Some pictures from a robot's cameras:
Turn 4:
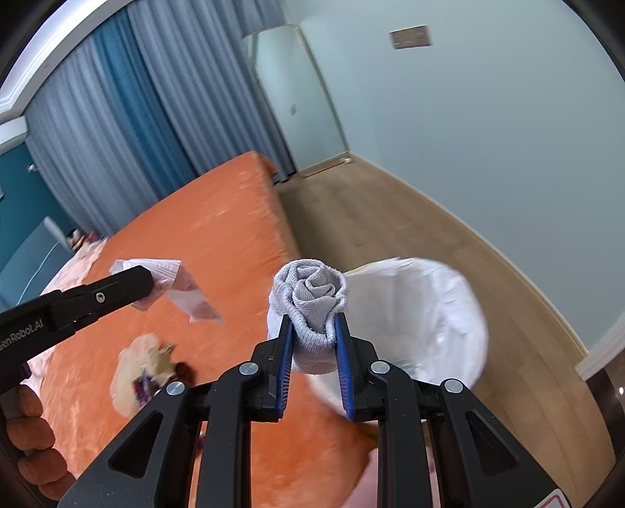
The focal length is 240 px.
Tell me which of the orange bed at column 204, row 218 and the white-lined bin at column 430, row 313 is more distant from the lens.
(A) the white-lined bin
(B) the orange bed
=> B
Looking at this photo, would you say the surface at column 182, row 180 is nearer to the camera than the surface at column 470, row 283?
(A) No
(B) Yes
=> A
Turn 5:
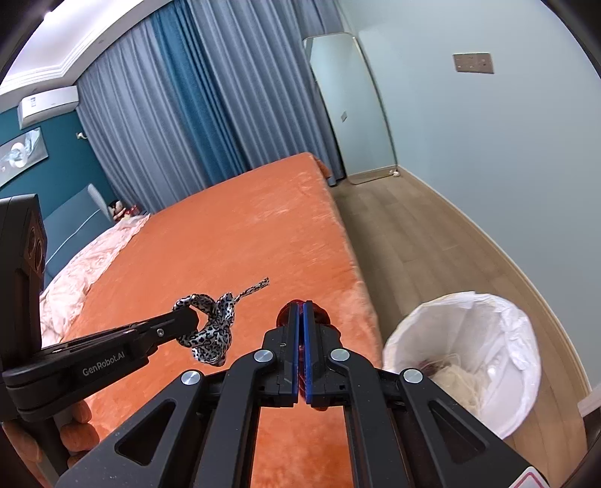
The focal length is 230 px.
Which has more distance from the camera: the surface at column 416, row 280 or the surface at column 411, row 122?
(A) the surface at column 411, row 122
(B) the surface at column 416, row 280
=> A
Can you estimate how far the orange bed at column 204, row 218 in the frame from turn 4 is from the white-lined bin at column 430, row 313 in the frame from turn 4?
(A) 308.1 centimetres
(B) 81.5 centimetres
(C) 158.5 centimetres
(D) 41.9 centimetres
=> B
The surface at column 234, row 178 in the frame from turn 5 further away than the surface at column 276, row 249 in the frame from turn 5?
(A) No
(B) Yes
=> B
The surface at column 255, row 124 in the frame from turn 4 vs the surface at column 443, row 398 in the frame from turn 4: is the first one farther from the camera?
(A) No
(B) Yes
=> B
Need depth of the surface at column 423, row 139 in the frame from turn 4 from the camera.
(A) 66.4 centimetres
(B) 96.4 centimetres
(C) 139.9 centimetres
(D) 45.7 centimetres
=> B
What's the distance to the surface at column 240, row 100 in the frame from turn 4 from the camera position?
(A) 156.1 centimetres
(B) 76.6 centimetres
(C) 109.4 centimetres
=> A
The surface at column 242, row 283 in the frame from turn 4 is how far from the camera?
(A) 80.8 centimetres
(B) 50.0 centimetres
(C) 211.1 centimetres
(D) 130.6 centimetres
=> B
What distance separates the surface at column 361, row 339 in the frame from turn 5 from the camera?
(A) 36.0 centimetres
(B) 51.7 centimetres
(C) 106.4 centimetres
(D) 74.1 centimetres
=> A
